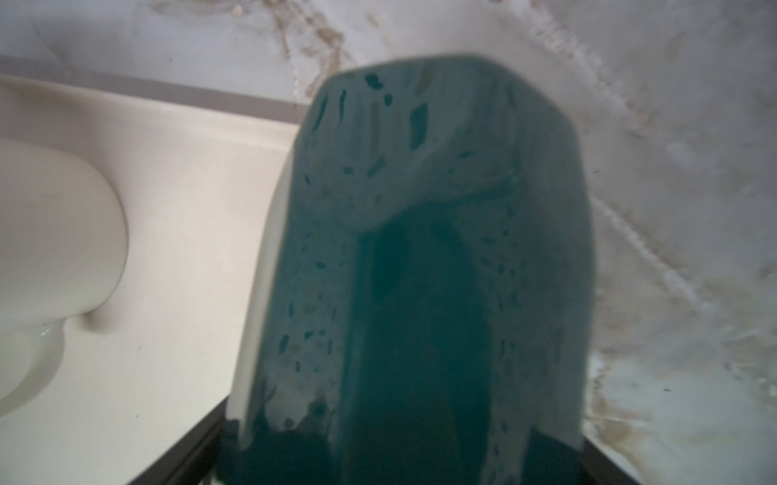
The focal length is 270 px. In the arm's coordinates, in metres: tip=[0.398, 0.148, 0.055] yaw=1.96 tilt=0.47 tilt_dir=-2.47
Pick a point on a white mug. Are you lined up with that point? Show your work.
White mug: pixel (63, 228)
Going straight down, the gripper lands at: (395, 353)
Offset right in the image ≈ -0.142 m
Offset up in the image ≈ 0.055 m
Image right, in the arm's axes = (cos(yaw), sin(yaw)) = (cos(1.96), sin(1.96)) = (-0.379, 0.925)
Image up, in the arm's axes = (-sin(yaw), cos(yaw)) = (-0.925, -0.379)
Move = offset right × image right + offset up × image up = -0.142 × (-0.379, 0.925) + 0.055 × (-0.925, -0.379) = (0.003, -0.152) m
New position = tip + move = (0.398, 0.148) + (0.003, -0.152) = (0.401, -0.004) m
Length of the move = √(0.003² + (-0.152)²) = 0.152 m
Lined up (within 0.02 m)? 0.152 ≥ 0.02, so no
